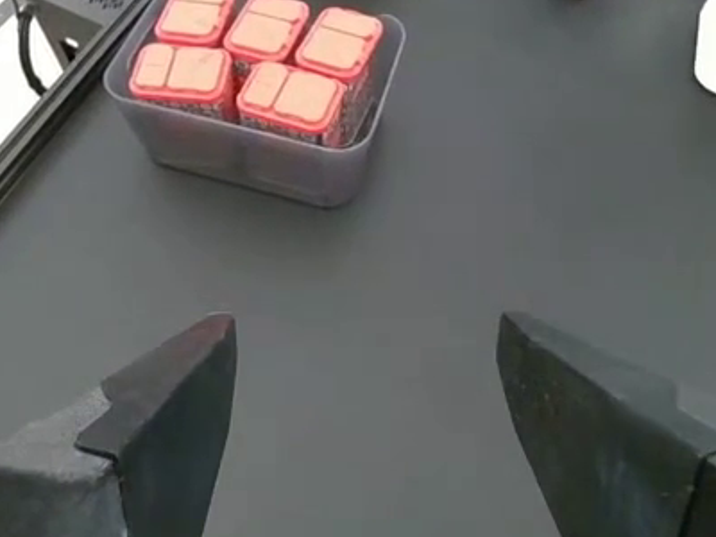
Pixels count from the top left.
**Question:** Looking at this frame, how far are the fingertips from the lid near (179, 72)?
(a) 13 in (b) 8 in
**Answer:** a

